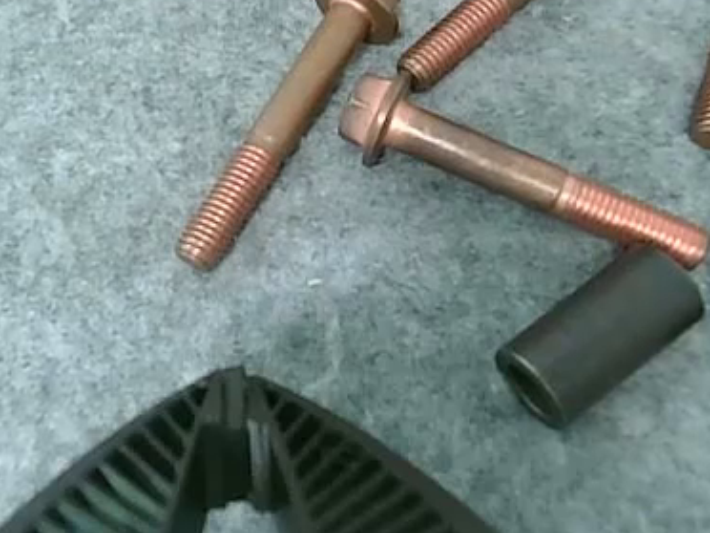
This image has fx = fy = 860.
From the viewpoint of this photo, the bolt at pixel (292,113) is 18 centimeters away.
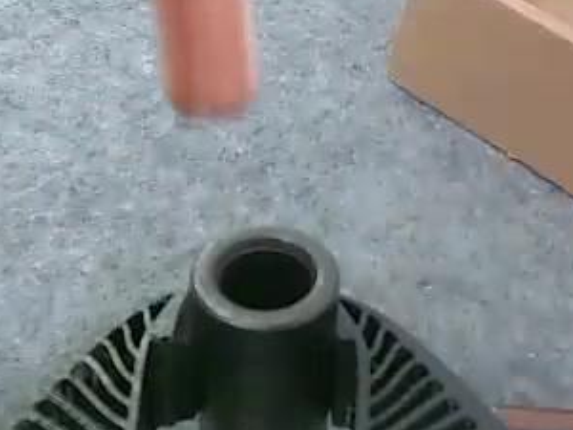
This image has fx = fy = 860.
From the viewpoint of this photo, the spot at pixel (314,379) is 12 centimeters away.
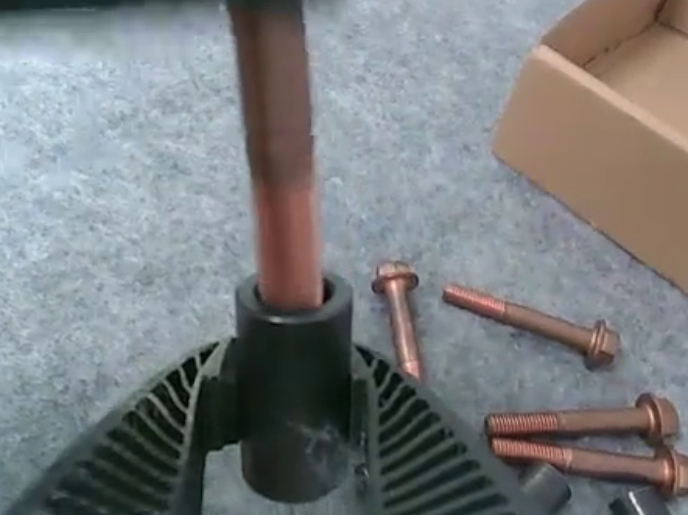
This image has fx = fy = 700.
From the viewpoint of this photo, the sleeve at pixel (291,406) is 12 centimeters away.
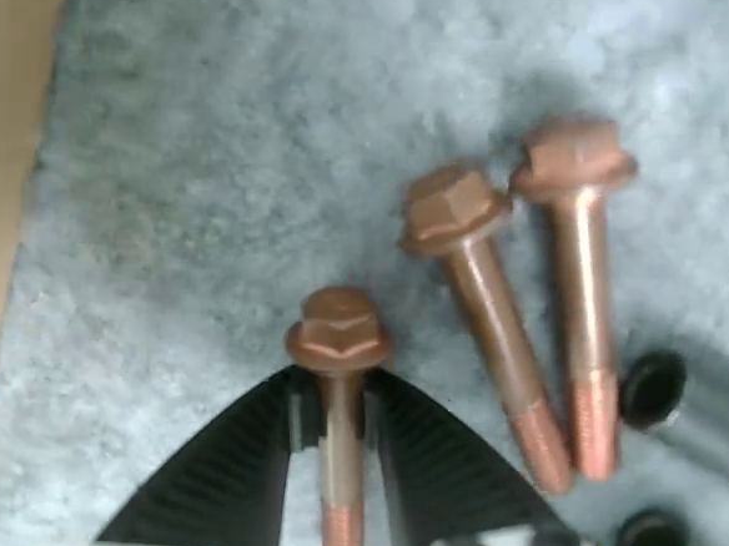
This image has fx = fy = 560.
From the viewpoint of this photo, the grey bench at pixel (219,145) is 10 centimeters away.
